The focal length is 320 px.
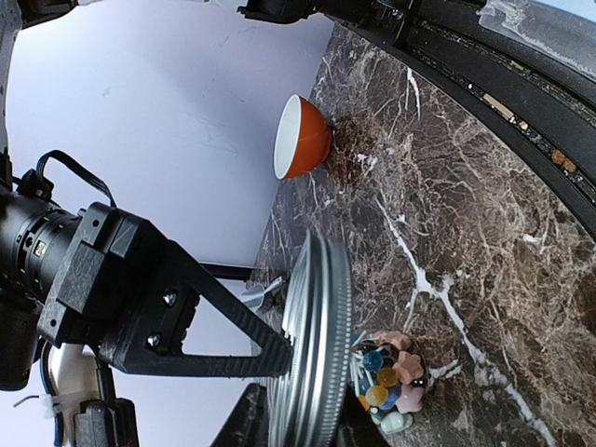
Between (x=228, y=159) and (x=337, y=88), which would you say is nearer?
(x=337, y=88)

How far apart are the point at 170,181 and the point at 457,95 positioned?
0.649 metres

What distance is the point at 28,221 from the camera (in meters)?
0.139

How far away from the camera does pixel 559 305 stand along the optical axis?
11.1 centimetres

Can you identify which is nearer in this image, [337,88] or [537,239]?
[537,239]

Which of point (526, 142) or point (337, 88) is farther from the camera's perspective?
point (337, 88)

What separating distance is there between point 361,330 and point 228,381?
1.773 ft

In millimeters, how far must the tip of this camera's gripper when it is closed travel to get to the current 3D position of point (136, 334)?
78

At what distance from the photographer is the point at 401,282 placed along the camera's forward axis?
241 mm

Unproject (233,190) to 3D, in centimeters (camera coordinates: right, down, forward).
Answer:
(-13.5, -8.2, 74.9)

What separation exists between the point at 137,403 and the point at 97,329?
0.644 metres

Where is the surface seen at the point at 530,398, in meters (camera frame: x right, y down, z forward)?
(0.122, 0.088, 0.113)

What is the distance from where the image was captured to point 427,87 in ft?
0.744

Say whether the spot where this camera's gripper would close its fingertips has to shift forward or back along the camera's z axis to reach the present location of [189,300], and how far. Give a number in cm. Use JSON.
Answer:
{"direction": "forward", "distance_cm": 5.5}

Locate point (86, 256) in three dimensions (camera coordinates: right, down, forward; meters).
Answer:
(-0.083, 0.013, 0.112)

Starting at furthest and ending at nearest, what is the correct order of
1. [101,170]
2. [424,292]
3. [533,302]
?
[101,170] → [424,292] → [533,302]

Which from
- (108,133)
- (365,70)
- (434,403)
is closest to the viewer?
(434,403)

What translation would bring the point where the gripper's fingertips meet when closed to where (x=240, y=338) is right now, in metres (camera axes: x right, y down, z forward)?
(-0.132, 0.242, 0.701)

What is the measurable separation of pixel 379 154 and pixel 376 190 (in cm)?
3.6

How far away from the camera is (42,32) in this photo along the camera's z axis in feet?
1.338

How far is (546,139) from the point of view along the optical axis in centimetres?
12.7

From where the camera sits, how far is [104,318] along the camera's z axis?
118mm

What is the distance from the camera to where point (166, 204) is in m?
0.756

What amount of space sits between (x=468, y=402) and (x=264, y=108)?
0.594 m

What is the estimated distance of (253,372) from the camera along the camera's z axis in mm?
135

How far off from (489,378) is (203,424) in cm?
66.1

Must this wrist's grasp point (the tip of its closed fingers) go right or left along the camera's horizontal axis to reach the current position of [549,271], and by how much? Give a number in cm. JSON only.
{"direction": "right", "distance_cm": 12.5}
